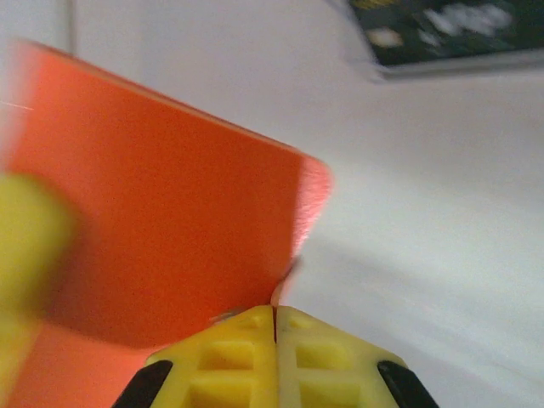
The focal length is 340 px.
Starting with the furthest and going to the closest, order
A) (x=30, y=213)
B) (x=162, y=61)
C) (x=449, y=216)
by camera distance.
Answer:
1. (x=162, y=61)
2. (x=449, y=216)
3. (x=30, y=213)

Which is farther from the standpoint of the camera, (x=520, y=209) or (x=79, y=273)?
(x=520, y=209)

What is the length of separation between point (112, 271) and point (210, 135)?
40 millimetres

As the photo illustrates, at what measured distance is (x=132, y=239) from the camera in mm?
78

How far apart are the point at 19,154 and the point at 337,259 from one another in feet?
0.599

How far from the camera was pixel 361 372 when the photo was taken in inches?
2.37

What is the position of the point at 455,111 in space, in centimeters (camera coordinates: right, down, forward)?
(8.9, -4.4, 16.0)

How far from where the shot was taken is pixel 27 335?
7.5cm

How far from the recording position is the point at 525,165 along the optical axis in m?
0.144

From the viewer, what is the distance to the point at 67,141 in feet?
0.224

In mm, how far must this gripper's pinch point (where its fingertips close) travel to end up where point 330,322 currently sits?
146

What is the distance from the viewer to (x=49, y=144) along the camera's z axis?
0.222ft

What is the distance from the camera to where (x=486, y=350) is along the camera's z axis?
162 millimetres

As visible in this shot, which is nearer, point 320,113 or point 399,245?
point 399,245

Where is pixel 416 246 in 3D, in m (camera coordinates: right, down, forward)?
(0.079, 0.023, 0.180)

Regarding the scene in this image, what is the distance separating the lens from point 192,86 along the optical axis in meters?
0.303

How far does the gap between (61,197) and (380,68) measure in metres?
0.170

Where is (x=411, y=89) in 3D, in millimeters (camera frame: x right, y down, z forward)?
(73, -59, 172)

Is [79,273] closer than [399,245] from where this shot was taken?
Yes

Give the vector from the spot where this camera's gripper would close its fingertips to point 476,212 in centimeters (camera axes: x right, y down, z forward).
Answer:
(9.7, -3.0, 6.5)

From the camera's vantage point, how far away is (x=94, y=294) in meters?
0.079

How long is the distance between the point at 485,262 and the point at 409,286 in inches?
1.63

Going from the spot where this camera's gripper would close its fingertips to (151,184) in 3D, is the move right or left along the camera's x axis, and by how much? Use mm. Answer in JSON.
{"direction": "left", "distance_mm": 28}

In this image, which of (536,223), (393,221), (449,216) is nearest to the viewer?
(536,223)

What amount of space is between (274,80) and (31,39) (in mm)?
470

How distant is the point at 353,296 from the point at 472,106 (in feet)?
0.411

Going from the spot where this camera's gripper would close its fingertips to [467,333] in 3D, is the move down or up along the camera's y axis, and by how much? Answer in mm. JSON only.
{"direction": "down", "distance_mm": 32}
